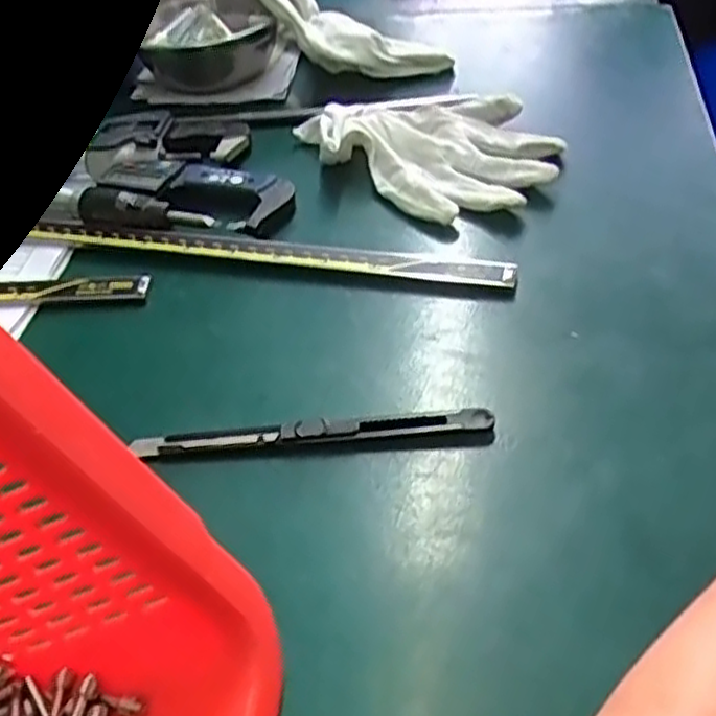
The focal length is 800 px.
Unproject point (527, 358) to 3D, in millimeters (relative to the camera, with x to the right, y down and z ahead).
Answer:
(74, 0, 353)

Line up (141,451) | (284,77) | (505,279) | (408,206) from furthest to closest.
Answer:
(284,77) → (408,206) → (505,279) → (141,451)

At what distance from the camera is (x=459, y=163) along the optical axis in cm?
44.3

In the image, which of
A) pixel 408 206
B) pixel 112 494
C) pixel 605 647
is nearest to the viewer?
pixel 112 494

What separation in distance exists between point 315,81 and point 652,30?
0.745ft

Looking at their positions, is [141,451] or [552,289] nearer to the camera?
[141,451]

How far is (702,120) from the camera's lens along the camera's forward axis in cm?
46.0

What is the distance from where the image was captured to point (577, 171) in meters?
0.454

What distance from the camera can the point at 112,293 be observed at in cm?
40.4

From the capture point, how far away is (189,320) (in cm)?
38.8

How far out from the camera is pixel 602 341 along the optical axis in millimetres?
361

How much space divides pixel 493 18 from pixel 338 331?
327 millimetres

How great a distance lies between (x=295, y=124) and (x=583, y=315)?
8.61 inches

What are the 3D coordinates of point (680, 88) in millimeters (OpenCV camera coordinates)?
(198, -165, 488)

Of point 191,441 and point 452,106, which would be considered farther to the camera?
point 452,106

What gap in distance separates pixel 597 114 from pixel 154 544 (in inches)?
16.82

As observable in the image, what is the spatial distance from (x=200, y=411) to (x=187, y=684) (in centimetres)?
12.5

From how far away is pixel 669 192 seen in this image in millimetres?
426

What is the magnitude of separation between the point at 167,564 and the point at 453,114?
0.328 meters

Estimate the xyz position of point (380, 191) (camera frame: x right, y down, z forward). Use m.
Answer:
(0.013, -0.091, 0.441)

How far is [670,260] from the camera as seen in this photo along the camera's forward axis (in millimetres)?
392

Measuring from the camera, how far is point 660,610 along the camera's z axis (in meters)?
0.265

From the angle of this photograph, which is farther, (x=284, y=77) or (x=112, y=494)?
(x=284, y=77)
